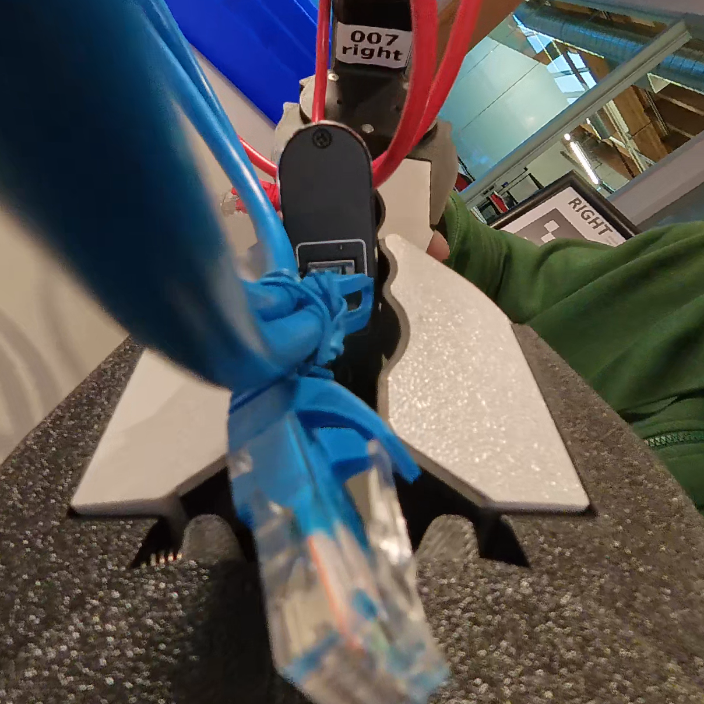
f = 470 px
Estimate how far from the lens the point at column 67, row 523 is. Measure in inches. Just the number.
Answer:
2.5
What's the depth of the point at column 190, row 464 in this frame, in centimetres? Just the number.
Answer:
7.0
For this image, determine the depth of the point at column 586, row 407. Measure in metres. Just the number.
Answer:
0.080
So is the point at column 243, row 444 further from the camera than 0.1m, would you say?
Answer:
No.
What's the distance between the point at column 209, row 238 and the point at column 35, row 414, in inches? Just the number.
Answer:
5.0
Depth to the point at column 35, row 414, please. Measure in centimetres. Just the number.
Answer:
13.7
